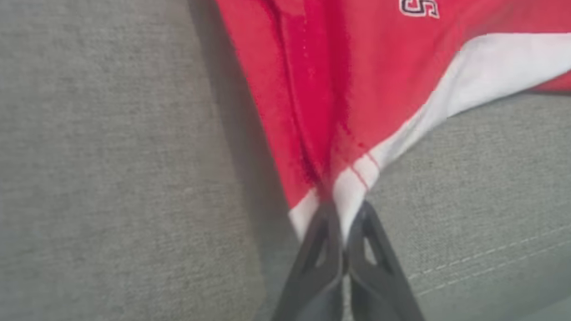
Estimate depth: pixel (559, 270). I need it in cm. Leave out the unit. 16.5
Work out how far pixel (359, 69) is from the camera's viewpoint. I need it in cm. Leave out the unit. 11.4
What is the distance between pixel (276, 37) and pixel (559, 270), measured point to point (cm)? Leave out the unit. 15.4
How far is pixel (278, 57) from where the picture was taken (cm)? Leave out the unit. 12.2
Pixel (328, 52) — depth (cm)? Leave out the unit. 12.3
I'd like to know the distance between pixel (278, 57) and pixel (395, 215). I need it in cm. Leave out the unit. 6.2
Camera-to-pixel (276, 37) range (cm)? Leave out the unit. 12.4
